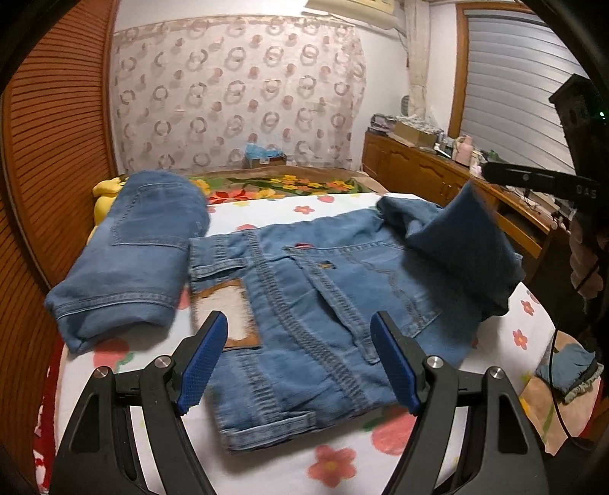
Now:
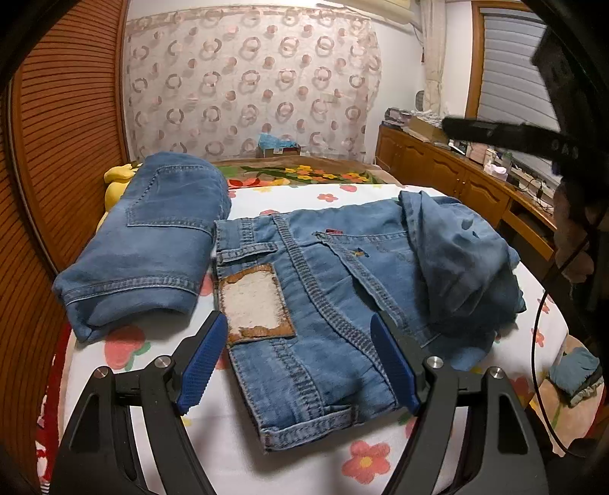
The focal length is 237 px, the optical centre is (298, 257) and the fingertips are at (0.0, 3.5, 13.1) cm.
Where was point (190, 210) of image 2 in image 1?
[169, 228]
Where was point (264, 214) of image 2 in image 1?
[239, 229]
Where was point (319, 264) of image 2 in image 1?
[285, 278]
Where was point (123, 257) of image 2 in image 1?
[107, 274]
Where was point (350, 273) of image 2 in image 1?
[314, 286]
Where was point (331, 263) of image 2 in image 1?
[297, 277]
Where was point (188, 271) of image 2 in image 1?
[165, 287]
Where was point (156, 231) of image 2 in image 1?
[136, 249]
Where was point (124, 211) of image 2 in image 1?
[109, 229]
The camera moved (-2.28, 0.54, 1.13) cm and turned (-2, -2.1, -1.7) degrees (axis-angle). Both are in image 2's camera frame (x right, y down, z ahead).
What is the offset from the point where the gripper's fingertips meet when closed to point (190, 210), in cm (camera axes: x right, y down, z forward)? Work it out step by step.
Match in image 1: (169, 228)
Lens distortion: too large to triangulate
Depth: about 24.3 cm
Right of the camera: about -12.1 cm
Down from the camera: about -5.3 cm
From the fingertips = (right, down, depth) - fingertips = (-12.1, -5.3, 24.3) - (0.0, 3.5, 13.1) = (-12.1, -8.8, 11.2) cm
If I closed now, would that point be between the fingertips? no
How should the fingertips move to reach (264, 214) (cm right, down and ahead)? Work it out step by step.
Match in image 1: (239, 229)
Lens distortion: too large to triangulate
Depth: about 34.0 cm
Right of the camera: about -5.0 cm
Down from the camera: about -6.4 cm
From the fingertips = (right, down, depth) - fingertips = (-5.0, -6.4, 34.0) - (0.0, 3.5, 13.1) = (-5.0, -9.9, 20.9) cm
If I closed now, would that point be between the fingertips? no
